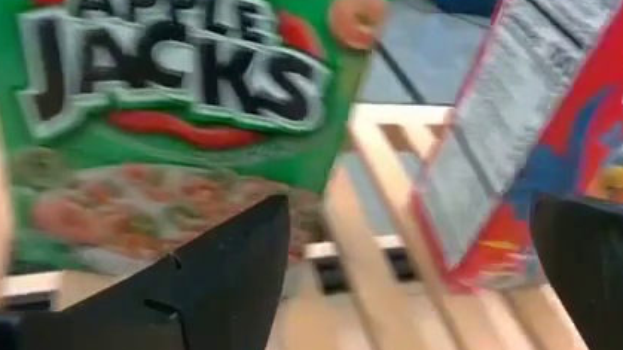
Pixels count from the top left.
Please check if the fingers are aligned to the green box at pixel [182, 52] within 1.1 inches. (yes/no)

no

